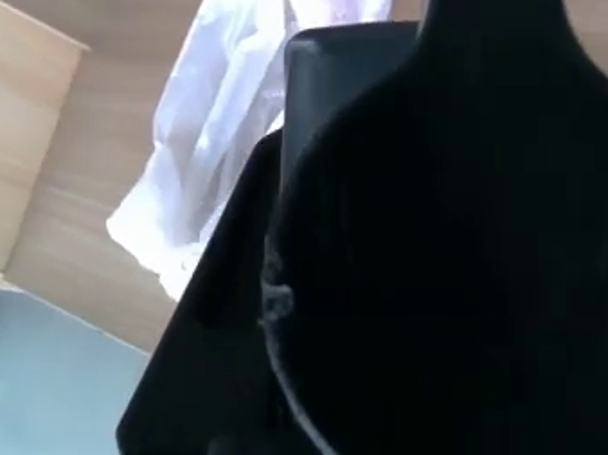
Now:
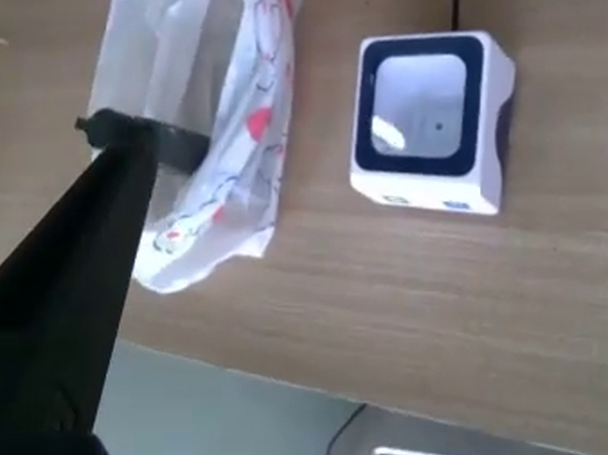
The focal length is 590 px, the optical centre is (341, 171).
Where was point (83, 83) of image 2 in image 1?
[153, 96]
